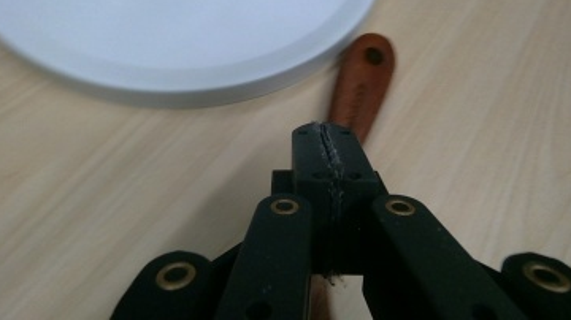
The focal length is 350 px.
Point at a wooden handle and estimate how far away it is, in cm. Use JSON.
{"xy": [368, 62], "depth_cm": 15.3}
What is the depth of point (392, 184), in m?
0.141
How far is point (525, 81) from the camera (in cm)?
17.3
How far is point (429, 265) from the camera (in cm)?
5.5
